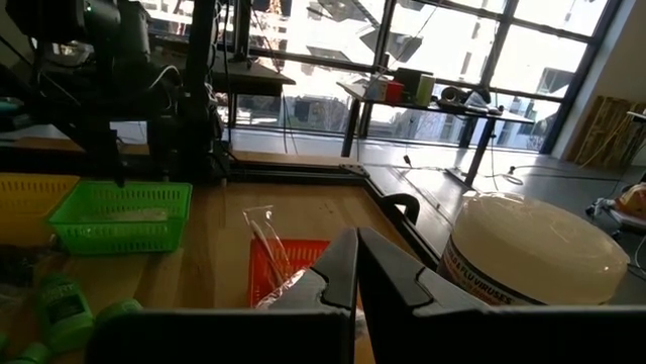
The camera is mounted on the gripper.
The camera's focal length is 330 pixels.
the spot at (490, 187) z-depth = 3.24 m
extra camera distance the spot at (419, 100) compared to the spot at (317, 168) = 1.66 m
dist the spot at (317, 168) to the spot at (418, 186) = 2.46 m
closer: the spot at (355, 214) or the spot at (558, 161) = The spot at (355, 214)
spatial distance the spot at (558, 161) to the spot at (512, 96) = 1.32 m
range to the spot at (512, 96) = 4.26 m
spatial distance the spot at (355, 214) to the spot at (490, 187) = 3.04 m
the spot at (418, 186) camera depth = 3.07 m
